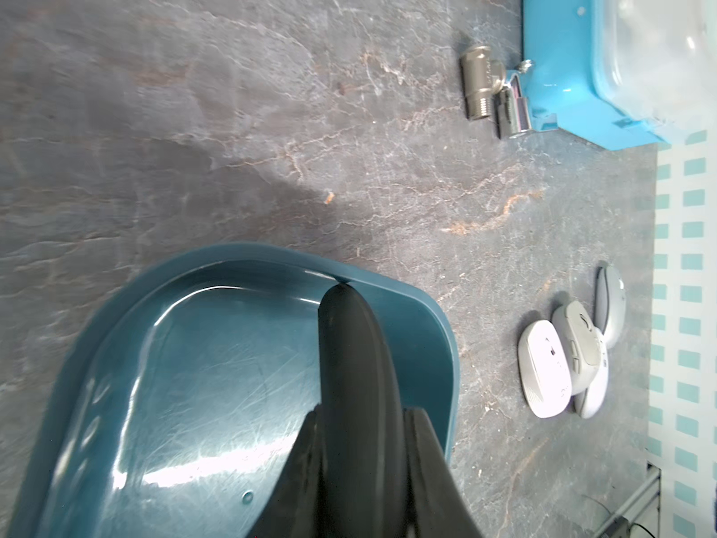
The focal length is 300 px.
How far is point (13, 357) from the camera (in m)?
0.120
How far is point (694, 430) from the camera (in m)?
0.573
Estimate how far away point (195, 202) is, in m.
0.155
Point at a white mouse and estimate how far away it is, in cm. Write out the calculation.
Location: (546, 382)
Edges: (520, 373), (567, 363)
Size in the image = √((567 − 520)² + (373 − 363)²) = 48 px
Actual size ≈ 5.0 cm
Distance from the camera = focal length × actual size ÷ size in the image = 300 × 5.0 ÷ 48 = 31.2 cm
